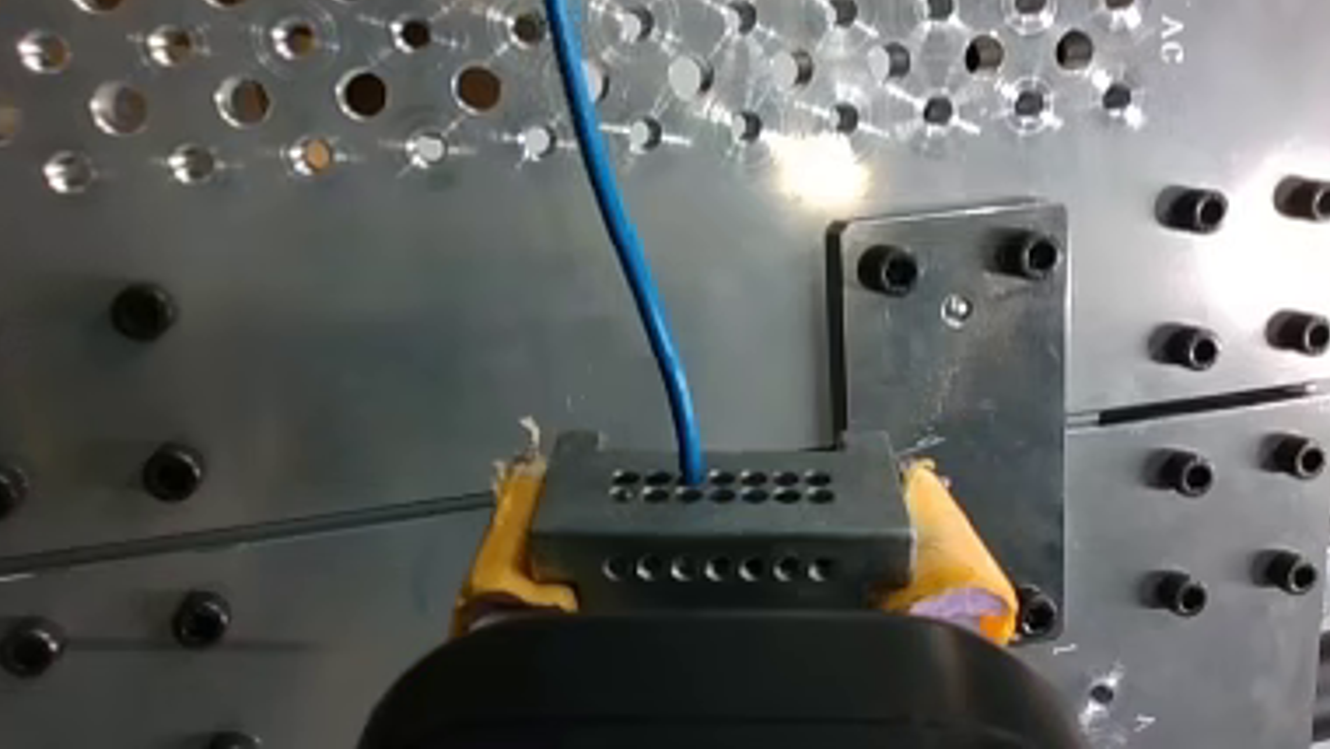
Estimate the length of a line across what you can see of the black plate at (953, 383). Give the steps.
Real size ≈ 5.1 cm
Edge pixels: (831, 402), (1062, 402)
Size in pixels = 1062 − 831 = 231 px
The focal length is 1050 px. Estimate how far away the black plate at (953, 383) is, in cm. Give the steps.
Distance = focal length × real size ÷ size in pixels = 1050 × 5.1 ÷ 231 = 23.2 cm
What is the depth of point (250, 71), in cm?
18.4
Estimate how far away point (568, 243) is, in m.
0.202
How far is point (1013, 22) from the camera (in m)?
0.212
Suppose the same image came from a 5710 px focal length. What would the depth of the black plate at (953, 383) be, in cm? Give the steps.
Distance = focal length × real size ÷ size in pixels = 5710 × 5.1 ÷ 231 = 126.1 cm
